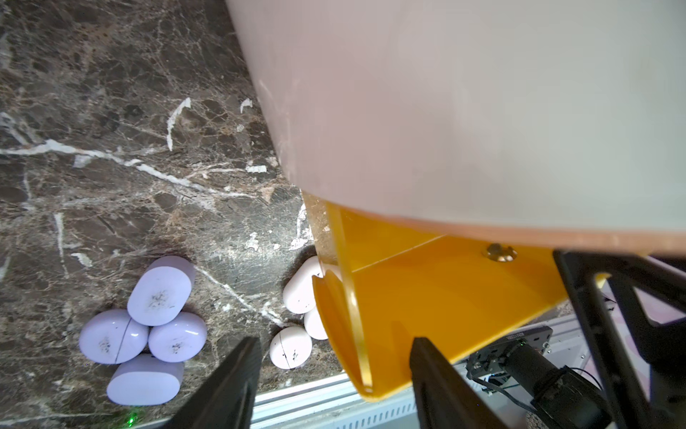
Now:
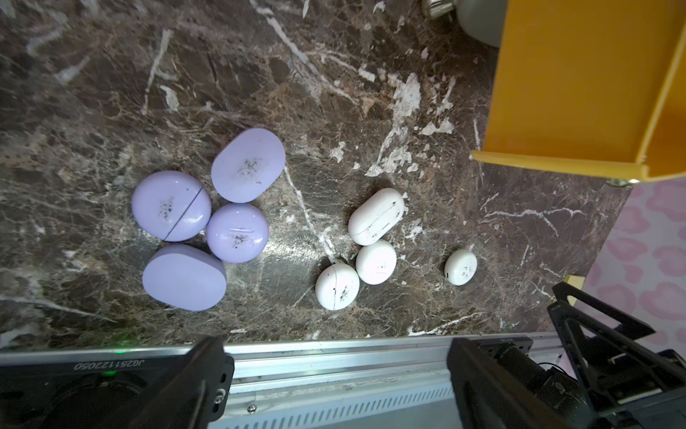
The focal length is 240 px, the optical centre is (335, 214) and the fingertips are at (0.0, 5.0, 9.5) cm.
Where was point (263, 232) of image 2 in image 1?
[201, 330]
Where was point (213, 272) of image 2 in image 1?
[164, 375]
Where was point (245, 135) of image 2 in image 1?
[144, 278]
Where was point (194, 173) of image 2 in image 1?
[125, 305]
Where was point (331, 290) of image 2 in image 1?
[281, 356]
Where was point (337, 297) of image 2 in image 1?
[289, 359]
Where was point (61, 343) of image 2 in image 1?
out of view
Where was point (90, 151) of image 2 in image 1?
[40, 316]
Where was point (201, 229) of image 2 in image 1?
[143, 347]
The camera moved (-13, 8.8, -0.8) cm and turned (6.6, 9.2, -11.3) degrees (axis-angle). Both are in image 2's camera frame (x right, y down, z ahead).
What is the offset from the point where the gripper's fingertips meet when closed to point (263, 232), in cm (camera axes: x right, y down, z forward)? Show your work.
Same point in image 1: (201, 330)
Lens distortion: small
Without the rotation = (201, 330) rotated by (-6.6, -9.2, 11.3) degrees = (105, 345)
Disparity in x = 105 - 263 = -158 px
Pixels from centre = 105 - 335 = -230 px
Depth = (focal length * move right - pixels from centre * move ahead) / disparity = (240 * (-13) - (-230) * (-0.8)) / (-158) = (-3120 - 184) / (-158) = -3304 / (-158) = 20.9 cm
Right of the camera = (x - centre x) * depth / focal length = (263 - 335) * 20.9 / 240 = -6.3 cm
Down from the camera = (y - centre y) * depth / focal length = (232 - 214) * 20.9 / 240 = 1.6 cm
From the fingertips = (right, down, depth) - fingertips = (-6.3, 1.6, 20.9) - (0.0, 5.0, 9.5) = (-6.3, -3.4, 11.4) cm
If I closed now, would that point be between the fingertips? no
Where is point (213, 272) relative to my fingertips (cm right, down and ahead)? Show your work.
Same point in image 1: (164, 375)
Lens distortion: small
Without the rotation = (164, 375) rotated by (-6.6, -9.2, 11.3) degrees = (36, 398)
Disparity in x = 36 - 213 = -177 px
Pixels from centre = 36 - 335 = -299 px
Depth = (focal length * move right - pixels from centre * move ahead) / disparity = (240 * (-13) - (-299) * (-0.8)) / (-177) = (-3120 - 239.2) / (-177) = -3359.2 / (-177) = 19.0 cm
Right of the camera ~ -9.6 cm
Down from the camera ~ 4.3 cm
From the fingertips = (right, down, depth) - fingertips = (-9.6, 4.3, 19.0) - (0.0, 5.0, 9.5) = (-9.6, -0.7, 9.5) cm
If I closed now, would that point be between the fingertips? no
